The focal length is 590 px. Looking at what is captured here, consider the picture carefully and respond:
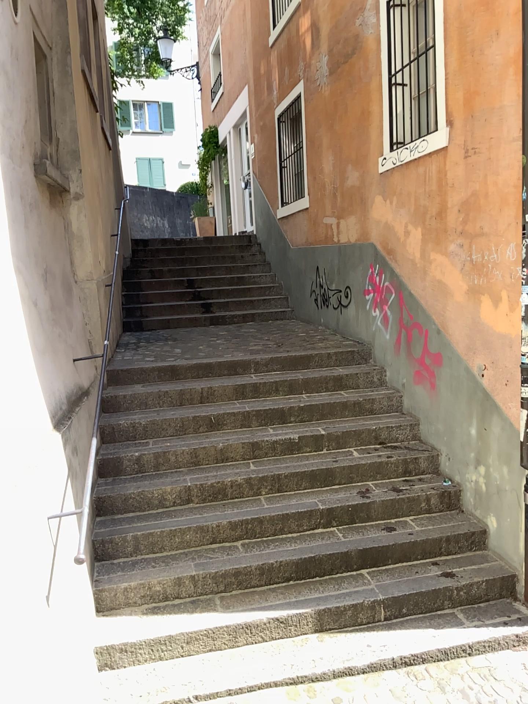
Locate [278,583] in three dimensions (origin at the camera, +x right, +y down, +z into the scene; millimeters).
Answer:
(78, 1436, 3607)

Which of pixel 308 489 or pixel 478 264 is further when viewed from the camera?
pixel 308 489

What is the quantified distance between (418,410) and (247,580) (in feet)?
6.73

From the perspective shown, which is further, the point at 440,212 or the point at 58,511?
the point at 440,212

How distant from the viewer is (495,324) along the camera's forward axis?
3785 mm

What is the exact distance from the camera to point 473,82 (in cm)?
376

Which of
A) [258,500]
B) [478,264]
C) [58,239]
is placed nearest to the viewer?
[478,264]

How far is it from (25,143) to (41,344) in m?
1.27

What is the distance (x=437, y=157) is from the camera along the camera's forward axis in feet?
14.0

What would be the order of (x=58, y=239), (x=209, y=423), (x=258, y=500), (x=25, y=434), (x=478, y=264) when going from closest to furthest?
(x=25, y=434), (x=478, y=264), (x=258, y=500), (x=58, y=239), (x=209, y=423)

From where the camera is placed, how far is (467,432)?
407 centimetres

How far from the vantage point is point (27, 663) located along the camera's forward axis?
7.02 feet

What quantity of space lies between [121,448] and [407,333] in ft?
8.17

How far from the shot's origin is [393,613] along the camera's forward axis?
3539 millimetres

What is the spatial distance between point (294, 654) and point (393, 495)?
1.38m

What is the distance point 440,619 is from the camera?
3502mm

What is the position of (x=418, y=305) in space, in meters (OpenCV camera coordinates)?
(1.22, -0.36, 4.66)

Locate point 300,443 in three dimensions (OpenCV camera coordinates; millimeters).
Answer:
(273, 731, 4609)

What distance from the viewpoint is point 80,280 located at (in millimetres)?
4977

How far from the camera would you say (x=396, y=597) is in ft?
11.5

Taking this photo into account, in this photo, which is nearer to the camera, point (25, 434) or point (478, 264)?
point (25, 434)

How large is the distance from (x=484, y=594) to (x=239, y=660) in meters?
1.60

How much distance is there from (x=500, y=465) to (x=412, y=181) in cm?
226
